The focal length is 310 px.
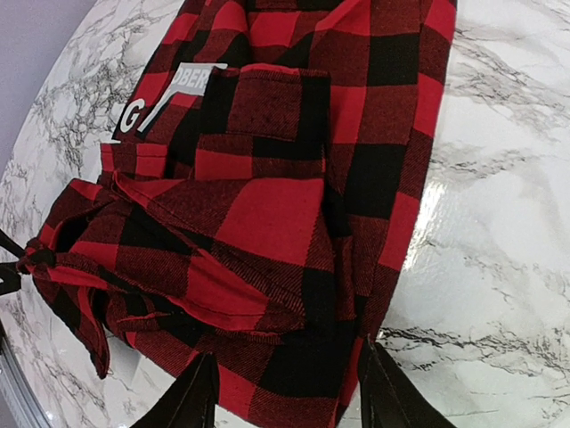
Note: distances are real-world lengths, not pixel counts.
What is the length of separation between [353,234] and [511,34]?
187mm

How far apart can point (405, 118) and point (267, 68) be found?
0.077 metres

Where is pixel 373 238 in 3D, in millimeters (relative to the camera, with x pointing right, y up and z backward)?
(47, -13, -145)

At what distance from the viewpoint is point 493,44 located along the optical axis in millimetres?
152

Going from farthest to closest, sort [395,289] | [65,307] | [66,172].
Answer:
[66,172] > [65,307] > [395,289]

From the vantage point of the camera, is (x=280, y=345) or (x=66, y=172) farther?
(x=66, y=172)

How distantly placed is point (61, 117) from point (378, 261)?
0.459 metres

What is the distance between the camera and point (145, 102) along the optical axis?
10.01 inches

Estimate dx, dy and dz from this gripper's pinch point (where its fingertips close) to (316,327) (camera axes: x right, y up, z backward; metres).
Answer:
(0.014, 0.006, -0.023)

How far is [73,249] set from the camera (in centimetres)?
14.1

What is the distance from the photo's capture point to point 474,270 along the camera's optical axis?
0.134m

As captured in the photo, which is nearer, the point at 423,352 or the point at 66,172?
the point at 423,352

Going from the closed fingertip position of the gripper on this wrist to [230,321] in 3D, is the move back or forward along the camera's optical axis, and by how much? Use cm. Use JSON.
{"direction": "forward", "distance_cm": 3.0}

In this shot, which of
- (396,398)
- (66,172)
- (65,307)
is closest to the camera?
(396,398)

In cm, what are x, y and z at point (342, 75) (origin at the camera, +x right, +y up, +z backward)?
(4.0, 8.4, -17.4)

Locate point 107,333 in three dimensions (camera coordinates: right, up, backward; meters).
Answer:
(-0.142, -0.101, -0.216)

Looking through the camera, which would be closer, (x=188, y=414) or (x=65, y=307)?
(x=188, y=414)

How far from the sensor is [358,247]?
14.7 centimetres

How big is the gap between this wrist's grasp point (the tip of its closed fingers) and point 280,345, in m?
0.039

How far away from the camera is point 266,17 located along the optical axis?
0.220 metres

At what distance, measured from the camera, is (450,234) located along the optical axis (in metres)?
0.143

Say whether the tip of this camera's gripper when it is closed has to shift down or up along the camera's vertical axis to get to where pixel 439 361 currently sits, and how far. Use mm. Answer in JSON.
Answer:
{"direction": "down", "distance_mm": 25}

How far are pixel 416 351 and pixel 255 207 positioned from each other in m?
0.109

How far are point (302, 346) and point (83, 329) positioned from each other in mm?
175

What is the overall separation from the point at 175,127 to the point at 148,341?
140mm

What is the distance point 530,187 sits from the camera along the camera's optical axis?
129mm

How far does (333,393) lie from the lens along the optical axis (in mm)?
120
